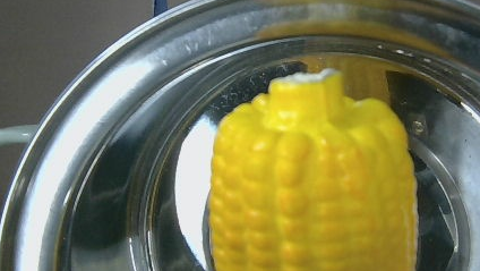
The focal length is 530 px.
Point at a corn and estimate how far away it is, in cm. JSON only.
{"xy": [311, 225], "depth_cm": 12.6}
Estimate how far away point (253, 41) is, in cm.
16.5
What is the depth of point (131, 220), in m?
0.242
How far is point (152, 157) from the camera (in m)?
0.233
